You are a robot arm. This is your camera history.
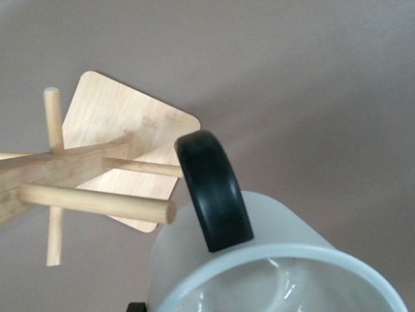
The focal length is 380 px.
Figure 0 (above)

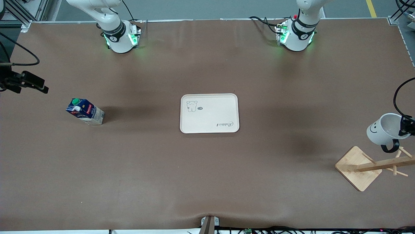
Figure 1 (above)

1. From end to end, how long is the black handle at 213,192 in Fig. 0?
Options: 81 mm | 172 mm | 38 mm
38 mm
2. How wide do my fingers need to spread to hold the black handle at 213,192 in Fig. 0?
15 mm
